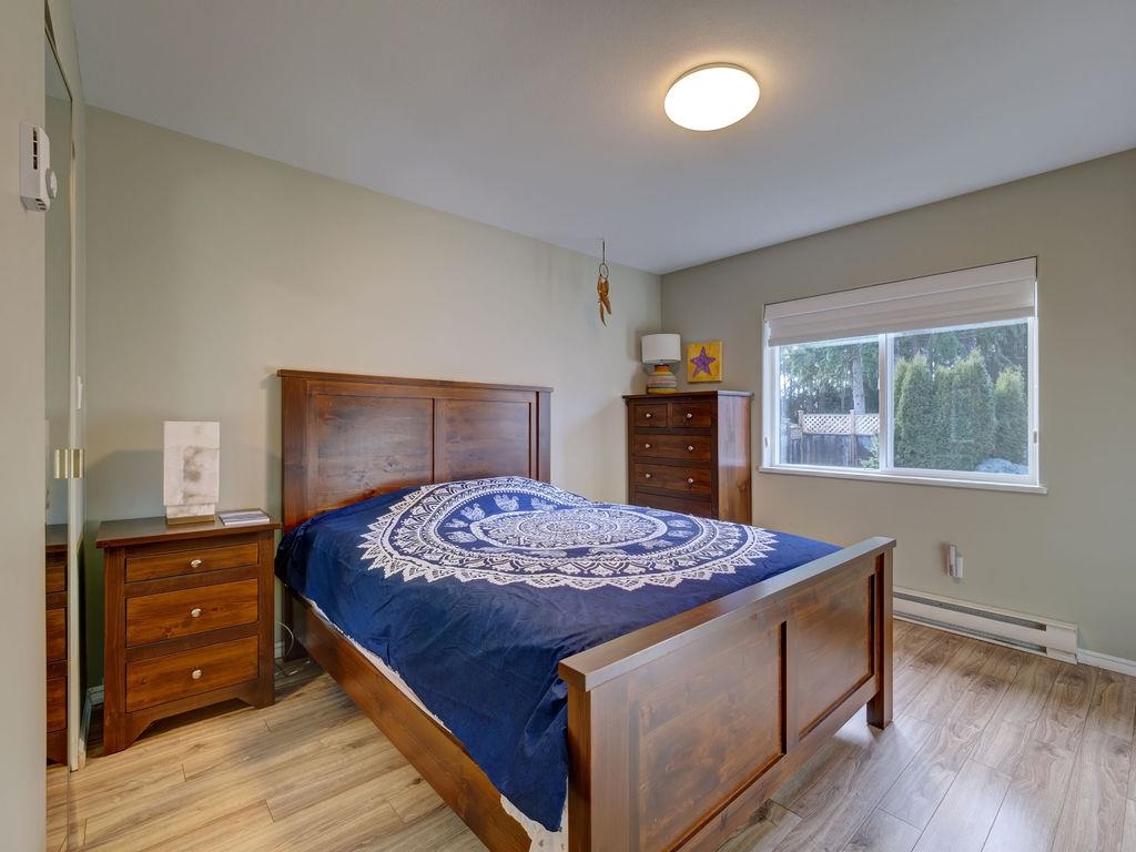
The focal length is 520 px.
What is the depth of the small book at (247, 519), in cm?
226.0
